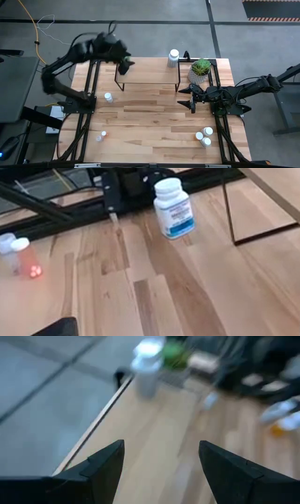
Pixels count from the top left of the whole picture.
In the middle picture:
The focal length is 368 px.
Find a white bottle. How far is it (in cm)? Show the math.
Location: (174, 208)
Edge pixels: (164, 178), (181, 235)
Size in pixels = √((181 - 164)² + (235 - 178)²) = 59 px
True size ≈ 9.1 cm
Depth = focal length · true size / size in pixels = 368 · 9.1 / 59 = 56.8 cm
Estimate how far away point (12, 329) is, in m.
0.483
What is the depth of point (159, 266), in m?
0.520
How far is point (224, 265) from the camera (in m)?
0.488
